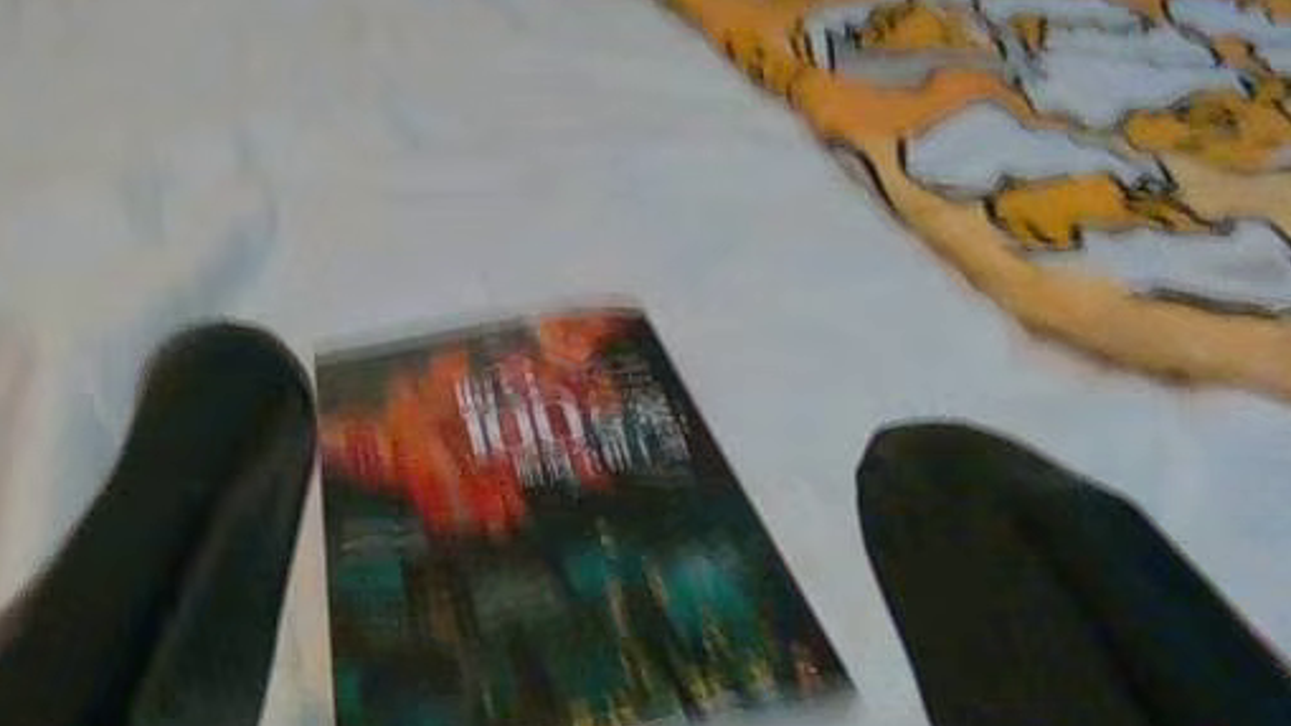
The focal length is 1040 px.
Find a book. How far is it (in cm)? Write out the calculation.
Pixel: (554, 544)
Edge pixels: (329, 566), (750, 501)
Span in the image = √((750 − 329)² + (566 − 501)²) = 426 px
Actual span ≈ 13.7 cm
Depth = focal length × actual span / span in the image = 1040 × 13.7 / 426 = 33.4 cm
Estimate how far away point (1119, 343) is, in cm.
41.2
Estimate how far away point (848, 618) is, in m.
0.307
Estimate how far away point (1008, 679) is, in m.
0.078
